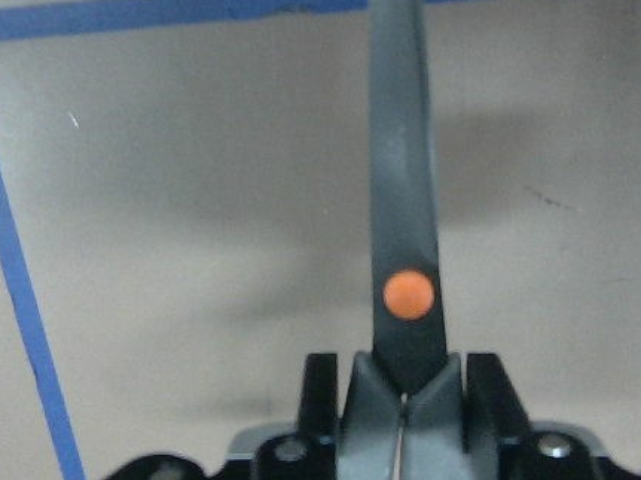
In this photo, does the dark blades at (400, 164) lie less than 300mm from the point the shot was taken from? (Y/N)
Y
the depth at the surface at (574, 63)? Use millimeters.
Roughly 203mm
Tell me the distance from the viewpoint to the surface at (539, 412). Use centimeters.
Roughly 23.9cm
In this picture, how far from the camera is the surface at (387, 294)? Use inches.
Roughly 5.6in
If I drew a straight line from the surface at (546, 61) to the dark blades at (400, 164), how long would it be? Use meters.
Roughly 0.093m
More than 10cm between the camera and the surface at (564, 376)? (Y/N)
Y
